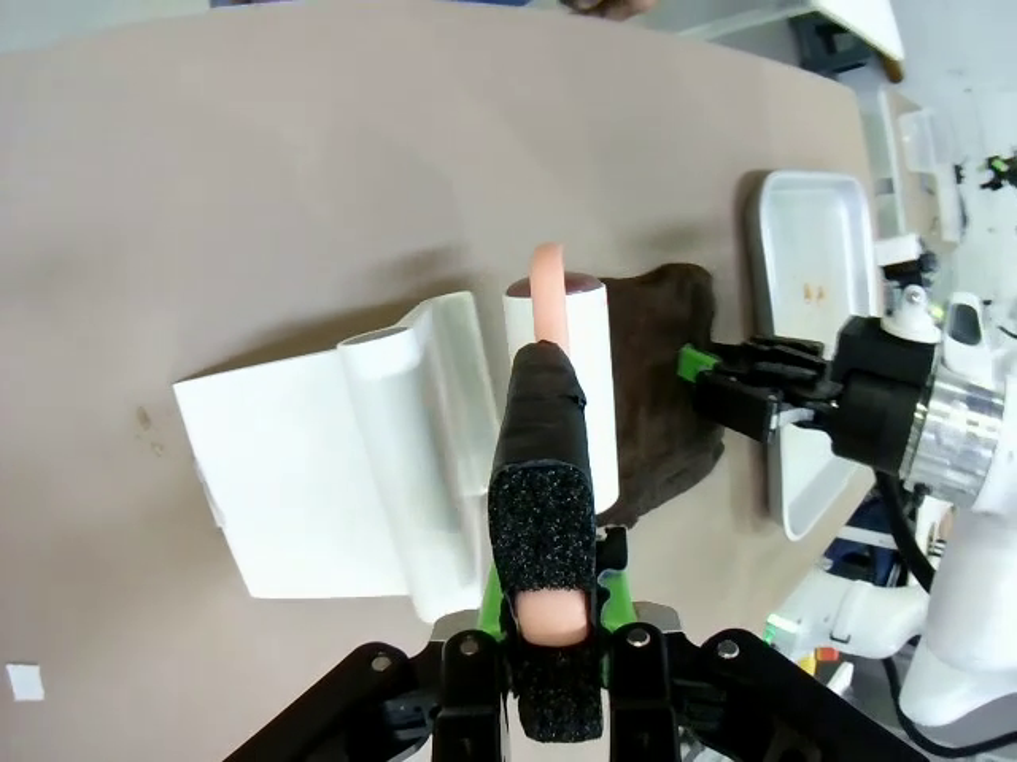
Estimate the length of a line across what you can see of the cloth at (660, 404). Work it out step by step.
Real size ~ 16.8 cm
Opposite edges: (659, 504), (663, 266)
Apparent size = sqrt((663 - 659)**2 + (504 - 266)**2) = 238 px
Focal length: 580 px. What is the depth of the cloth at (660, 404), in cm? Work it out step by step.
Distance from the camera = focal length * real size / apparent size = 580 * 16.8 / 238 = 40.9 cm
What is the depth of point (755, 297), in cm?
46.7
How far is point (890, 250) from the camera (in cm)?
28.0
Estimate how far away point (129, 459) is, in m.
0.20
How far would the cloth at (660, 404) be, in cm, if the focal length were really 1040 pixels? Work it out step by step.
Distance from the camera = focal length * real size / apparent size = 1040 * 16.8 / 238 = 73.4 cm
